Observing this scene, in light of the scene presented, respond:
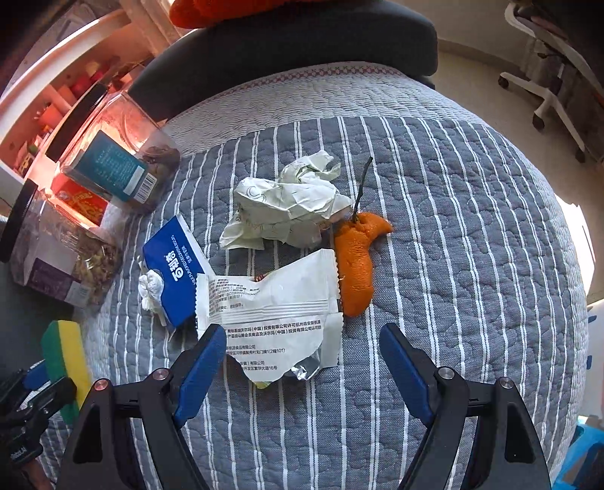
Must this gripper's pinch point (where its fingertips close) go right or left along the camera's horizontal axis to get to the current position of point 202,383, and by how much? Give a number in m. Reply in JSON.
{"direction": "left", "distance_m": 0.042}

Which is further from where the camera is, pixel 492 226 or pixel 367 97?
pixel 367 97

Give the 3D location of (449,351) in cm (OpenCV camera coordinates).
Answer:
(9.9, 5.9, 12.8)

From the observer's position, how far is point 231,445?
0.440 ft

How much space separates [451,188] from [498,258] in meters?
0.071

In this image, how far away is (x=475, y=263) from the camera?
0.141 metres

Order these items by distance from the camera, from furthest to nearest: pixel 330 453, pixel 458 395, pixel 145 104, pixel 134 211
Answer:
pixel 145 104
pixel 134 211
pixel 330 453
pixel 458 395

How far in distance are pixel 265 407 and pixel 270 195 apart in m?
0.145

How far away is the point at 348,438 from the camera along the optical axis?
123 mm

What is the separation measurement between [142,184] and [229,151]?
100 mm

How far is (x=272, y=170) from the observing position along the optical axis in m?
0.195

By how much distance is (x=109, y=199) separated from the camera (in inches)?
7.49

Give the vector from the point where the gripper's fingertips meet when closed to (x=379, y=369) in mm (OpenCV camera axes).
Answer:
(48, 32, 6)

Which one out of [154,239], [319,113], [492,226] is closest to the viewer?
[492,226]

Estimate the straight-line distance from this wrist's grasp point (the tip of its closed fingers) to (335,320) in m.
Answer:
0.019

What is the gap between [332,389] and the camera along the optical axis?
13.8cm

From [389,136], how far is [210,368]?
221 millimetres

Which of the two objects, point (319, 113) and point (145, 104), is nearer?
point (319, 113)

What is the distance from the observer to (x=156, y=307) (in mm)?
162

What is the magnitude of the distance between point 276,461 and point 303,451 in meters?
0.024

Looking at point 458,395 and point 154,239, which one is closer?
point 458,395

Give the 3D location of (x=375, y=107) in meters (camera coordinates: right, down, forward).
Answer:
(0.077, -0.167, 0.197)

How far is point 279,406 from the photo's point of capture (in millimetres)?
141

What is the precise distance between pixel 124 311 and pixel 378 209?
26.8cm

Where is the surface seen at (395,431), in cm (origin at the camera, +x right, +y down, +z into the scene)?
(6.2, 11.2, 11.8)

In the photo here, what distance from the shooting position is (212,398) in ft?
0.491

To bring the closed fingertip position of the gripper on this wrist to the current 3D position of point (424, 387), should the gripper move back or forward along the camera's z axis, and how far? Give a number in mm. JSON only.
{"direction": "back", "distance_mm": 64}
